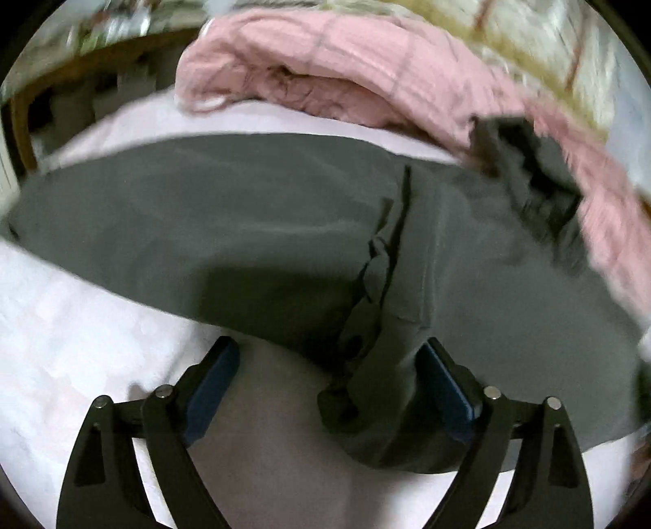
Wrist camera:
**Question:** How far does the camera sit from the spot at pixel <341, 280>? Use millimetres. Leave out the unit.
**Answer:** 133

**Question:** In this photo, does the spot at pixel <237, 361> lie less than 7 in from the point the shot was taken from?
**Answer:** yep

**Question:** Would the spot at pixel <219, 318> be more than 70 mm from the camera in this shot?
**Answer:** yep

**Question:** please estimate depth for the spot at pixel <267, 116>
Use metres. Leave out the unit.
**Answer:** 0.297

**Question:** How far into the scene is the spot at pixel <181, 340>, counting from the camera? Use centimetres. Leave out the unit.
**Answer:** 10.4

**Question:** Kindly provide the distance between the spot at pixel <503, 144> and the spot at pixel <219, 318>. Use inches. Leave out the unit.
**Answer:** 17.1

